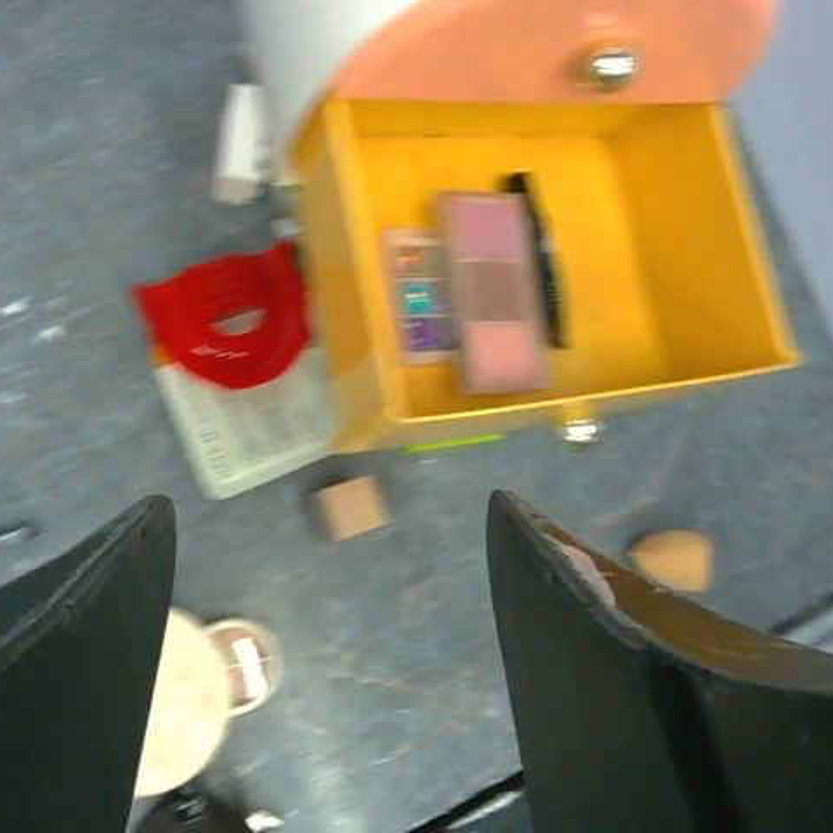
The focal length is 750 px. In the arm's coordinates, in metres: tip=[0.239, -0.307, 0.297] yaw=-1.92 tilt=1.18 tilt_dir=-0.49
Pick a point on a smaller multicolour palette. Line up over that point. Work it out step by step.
Smaller multicolour palette: pixel (415, 264)
Spot straight below the gripper: (171, 586)
Offset right in the picture ≈ 0.100 m
Offset up in the picture ≈ 0.154 m
Picture right, in the arm's axes = (cos(yaw), sin(yaw)) = (cos(-1.92), sin(-1.92)) = (-0.342, -0.940)
Picture up, in the arm's axes = (-sin(yaw), cos(yaw)) = (0.940, -0.342)
Move = offset right × picture right + offset up × picture up = 0.100 × (-0.342, -0.940) + 0.154 × (0.940, -0.342) = (0.111, -0.147) m
Target = tip + move = (0.239, -0.307) + (0.111, -0.147) = (0.350, -0.454) m
Length of the move = √(0.111² + (-0.147)²) = 0.184 m
Lined up to begin with (within 0.02 m)? 0.184 ≥ 0.02, so no
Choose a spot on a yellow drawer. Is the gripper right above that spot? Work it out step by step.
Yellow drawer: pixel (670, 304)
Spot straight below the gripper: (171, 586)
Offset right in the picture ≈ 0.255 m
Offset up in the picture ≈ 0.151 m
Picture right, in the arm's axes = (cos(yaw), sin(yaw)) = (cos(-1.92), sin(-1.92)) = (-0.342, -0.940)
Picture up, in the arm's axes = (-sin(yaw), cos(yaw)) = (0.940, -0.342)
Move = offset right × picture right + offset up × picture up = 0.255 × (-0.342, -0.940) + 0.151 × (0.940, -0.342) = (0.055, -0.291) m
Target = tip + move = (0.239, -0.307) + (0.055, -0.291) = (0.294, -0.598) m
Length of the move = √(0.055² + (-0.291)²) = 0.296 m
Lined up (within 0.02 m)? 0.296 ≥ 0.02, so no
